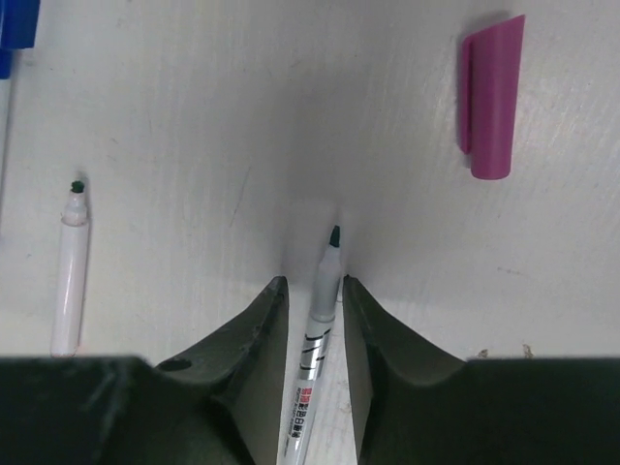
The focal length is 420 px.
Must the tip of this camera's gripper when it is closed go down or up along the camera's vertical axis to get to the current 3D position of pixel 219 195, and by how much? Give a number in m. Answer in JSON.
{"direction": "up", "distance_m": 0.032}

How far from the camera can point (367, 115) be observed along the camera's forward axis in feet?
0.41

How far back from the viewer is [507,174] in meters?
0.12

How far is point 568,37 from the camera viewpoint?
0.11 m

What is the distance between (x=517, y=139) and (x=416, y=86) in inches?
1.34

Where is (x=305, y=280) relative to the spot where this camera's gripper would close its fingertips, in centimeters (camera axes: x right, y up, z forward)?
(-0.4, 0.2, 0.4)

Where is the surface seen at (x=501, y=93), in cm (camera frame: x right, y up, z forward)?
(5.1, 3.7, 10.9)

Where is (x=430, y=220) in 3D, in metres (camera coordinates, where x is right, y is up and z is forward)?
(0.040, 0.004, 0.137)

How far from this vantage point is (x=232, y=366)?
0.07 meters

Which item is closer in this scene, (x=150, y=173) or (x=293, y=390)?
(x=150, y=173)

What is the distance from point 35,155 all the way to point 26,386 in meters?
0.14

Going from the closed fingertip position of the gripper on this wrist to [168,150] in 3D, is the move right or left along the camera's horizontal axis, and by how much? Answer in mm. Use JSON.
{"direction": "left", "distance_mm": 49}

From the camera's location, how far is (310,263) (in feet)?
0.49

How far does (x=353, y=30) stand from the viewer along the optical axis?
11.6 centimetres

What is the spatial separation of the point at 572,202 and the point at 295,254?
9.1cm

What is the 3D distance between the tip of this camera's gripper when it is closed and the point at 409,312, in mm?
36

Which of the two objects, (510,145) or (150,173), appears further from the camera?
(150,173)

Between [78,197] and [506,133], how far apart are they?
0.457 ft

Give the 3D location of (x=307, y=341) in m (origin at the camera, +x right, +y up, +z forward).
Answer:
(-0.001, -0.042, 0.162)

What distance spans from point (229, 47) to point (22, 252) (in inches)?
4.63

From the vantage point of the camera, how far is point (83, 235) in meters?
0.15

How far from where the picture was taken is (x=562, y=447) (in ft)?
0.10

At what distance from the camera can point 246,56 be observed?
123 mm

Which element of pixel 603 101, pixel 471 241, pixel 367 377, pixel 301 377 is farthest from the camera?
pixel 301 377

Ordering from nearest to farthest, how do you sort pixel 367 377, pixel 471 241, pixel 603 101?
pixel 367 377 < pixel 603 101 < pixel 471 241

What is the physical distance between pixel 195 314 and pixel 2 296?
86 millimetres

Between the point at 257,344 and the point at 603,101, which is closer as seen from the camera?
the point at 257,344
